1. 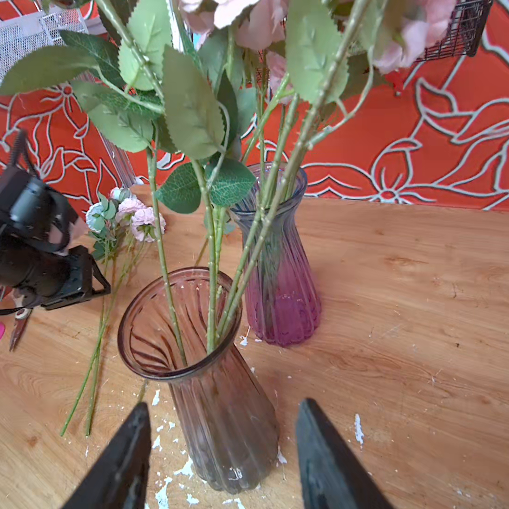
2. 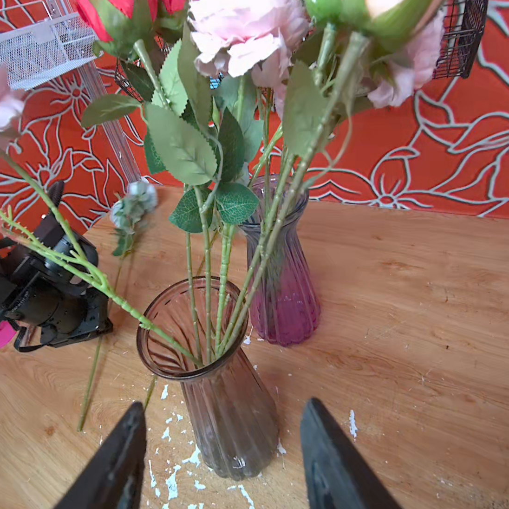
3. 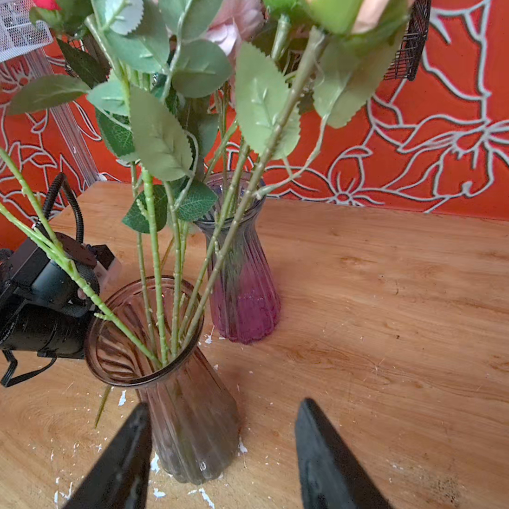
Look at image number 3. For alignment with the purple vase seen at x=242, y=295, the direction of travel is right.
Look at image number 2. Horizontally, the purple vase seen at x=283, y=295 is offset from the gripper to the right.
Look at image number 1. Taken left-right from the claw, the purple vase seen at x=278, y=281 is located 6.1 cm right.
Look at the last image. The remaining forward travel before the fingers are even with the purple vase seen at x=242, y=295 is 28.2 cm.
